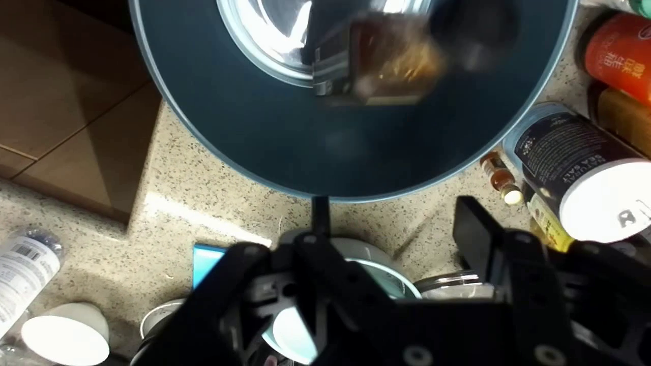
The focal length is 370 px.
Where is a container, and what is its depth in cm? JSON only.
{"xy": [586, 173], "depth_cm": 30.7}
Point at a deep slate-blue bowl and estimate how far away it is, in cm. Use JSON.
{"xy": [358, 154], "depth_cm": 33.9}
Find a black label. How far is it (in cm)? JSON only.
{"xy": [563, 146], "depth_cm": 34.3}
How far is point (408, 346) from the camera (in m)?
0.071
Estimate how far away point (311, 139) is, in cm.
34.7
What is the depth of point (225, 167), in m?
0.468
